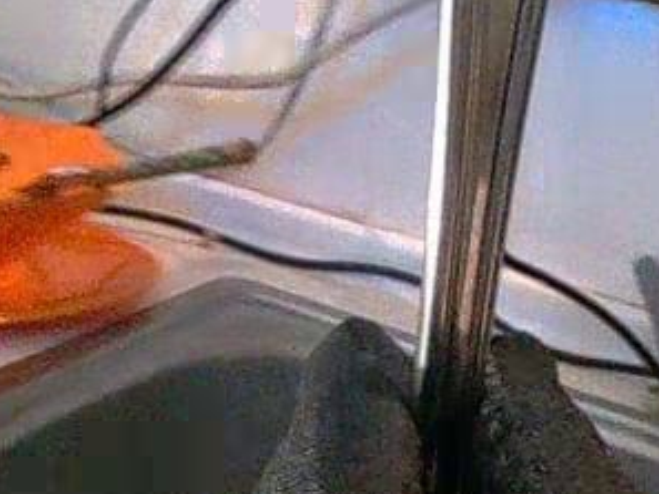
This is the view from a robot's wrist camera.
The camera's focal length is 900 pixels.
Along the viewing direction, how far away is the flat silver utensil handle at <489, 69>, in meters? -> ~0.081 meters
What depth does the camera see the surface at <249, 56> at, in meters? -> ~0.521 meters
Order the surface at <307, 247> and the surface at <633, 80> by distance to the camera: which is closest? -> the surface at <633, 80>
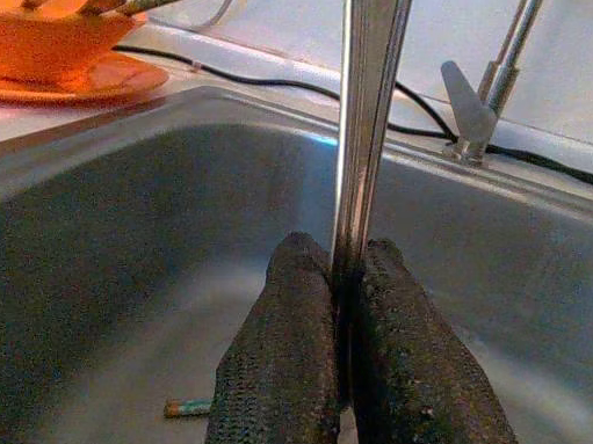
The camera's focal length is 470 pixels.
Along the viewing direction, how far away is the small stick-like scrap at <186, 407>, in meters? -> ~0.318 meters
What depth does the camera see the slim metal utensil at <369, 89> at, in meters? -> ~0.079 meters
Order the surface at <353, 311> and the surface at <159, 115> by distance to the camera: which is closest? -> the surface at <353, 311>
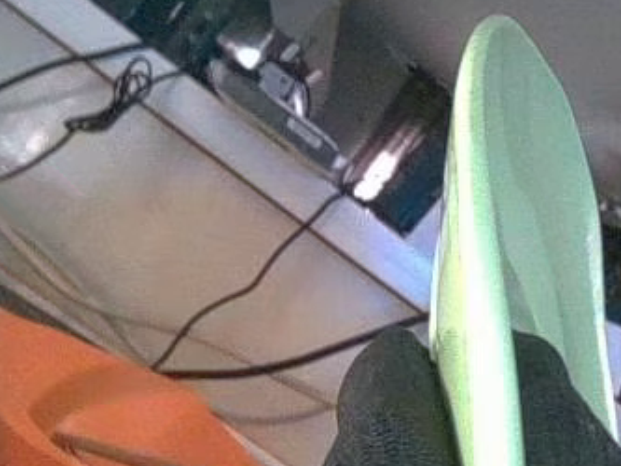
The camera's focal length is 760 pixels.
Along the viewing direction, how far away is the surface at <321, 166>, in meters? -> ~0.528 meters
What depth does the camera see the surface at <168, 13> at, in meters? -> ~0.617 meters
Order the surface at <47, 448> and the surface at <71, 69> by distance to the camera: which is closest? -> the surface at <47, 448>
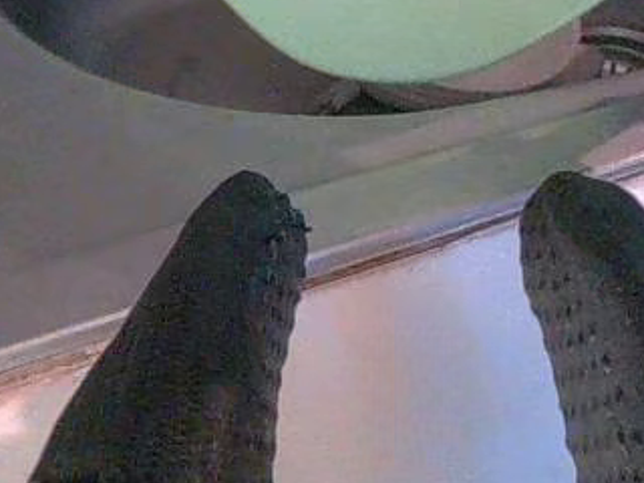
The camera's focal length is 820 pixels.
Along the viewing direction, how far away is the surface at <69, 121>, in meters? -> ~0.174 meters
What depth does the camera see the surface at <345, 236> at, in meters? -> ~0.151 meters
Order the surface at <381, 449> and the surface at <558, 302> by distance to the camera: which is closest? -> the surface at <558, 302>
